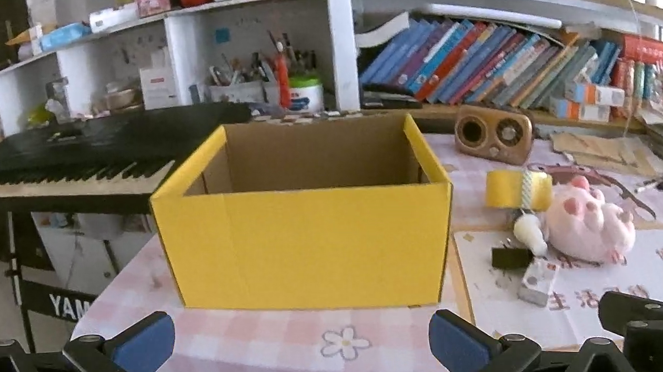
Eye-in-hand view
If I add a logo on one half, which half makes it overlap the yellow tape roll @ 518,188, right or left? Right
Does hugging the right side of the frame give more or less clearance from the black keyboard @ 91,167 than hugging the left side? More
